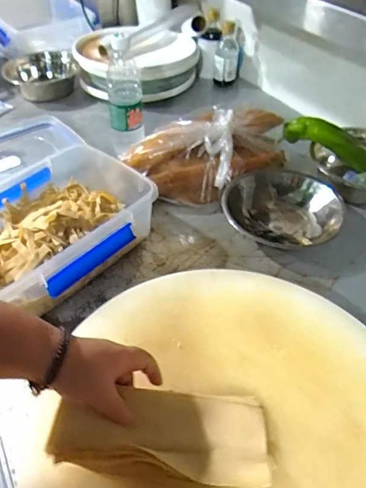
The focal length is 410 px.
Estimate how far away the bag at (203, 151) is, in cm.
73.5
